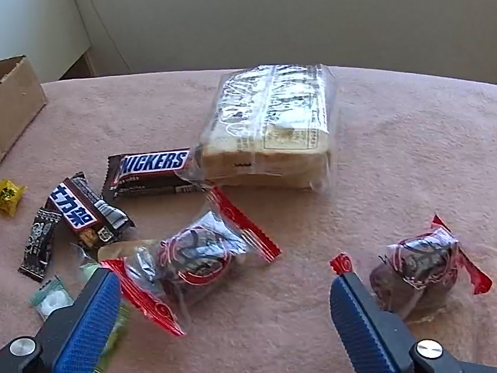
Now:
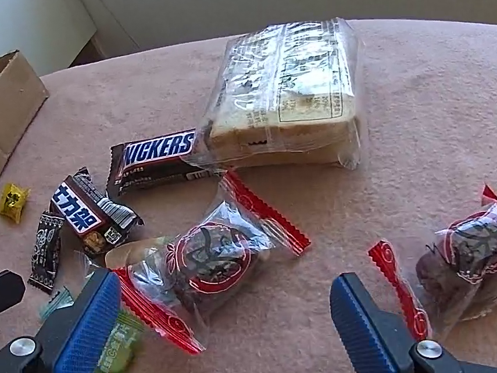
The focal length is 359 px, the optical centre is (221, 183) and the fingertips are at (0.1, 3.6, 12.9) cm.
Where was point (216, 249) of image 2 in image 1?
[202, 248]
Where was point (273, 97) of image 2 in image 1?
[260, 128]
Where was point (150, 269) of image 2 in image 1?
[143, 261]
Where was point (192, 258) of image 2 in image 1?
[182, 253]
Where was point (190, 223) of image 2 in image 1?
[178, 228]
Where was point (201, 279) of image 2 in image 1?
[189, 271]
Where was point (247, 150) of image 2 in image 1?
[233, 170]
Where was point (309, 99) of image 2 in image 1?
[290, 132]
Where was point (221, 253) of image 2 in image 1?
[206, 252]
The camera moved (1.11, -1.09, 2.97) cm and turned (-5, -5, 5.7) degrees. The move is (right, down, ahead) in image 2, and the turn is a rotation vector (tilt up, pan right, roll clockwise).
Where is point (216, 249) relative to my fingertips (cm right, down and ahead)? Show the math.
In image 1: (202, 248)
Lens distortion: small
With the camera's turn undone = (202, 248) rotated by (5, 5, -5.7) degrees = (238, 216)
Disparity in y = 216 - 249 = -33 px
Pixels from centre = 216 - 183 = 33 px
Depth = (focal length * move down - pixels from centre * move ahead) / disparity = (359 * (-1.09) - 33 * 2.97) / (-33) = (-391.31 - 98.01) / (-33) = -489.32 / (-33) = 14.8 cm
Right of the camera = (x - centre x) * depth / focal length = (216 - 221) * 14.8 / 359 = -0.2 cm
Down from the camera = (y - centre y) * depth / focal length = (249 - 183) * 14.8 / 359 = 2.7 cm
Offset = (right, down, depth) - fingertips = (-0.2, 2.7, 14.8) - (0.1, 3.6, 12.9) = (-0.3, -0.9, 1.9) cm
Between the fingers? no
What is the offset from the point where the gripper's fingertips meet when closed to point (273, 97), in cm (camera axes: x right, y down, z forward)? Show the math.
In image 1: (260, 128)
Lens distortion: too large to triangulate
Depth: about 17.5 cm
Right of the camera = (x - centre x) * depth / focal length = (273 - 221) * 17.5 / 359 = 2.5 cm
Down from the camera = (y - centre y) * depth / focal length = (97 - 183) * 17.5 / 359 = -4.2 cm
Offset = (right, down, depth) - fingertips = (2.5, -4.2, 17.5) - (0.1, 3.6, 12.9) = (2.4, -7.8, 4.6) cm
Between the fingers? no
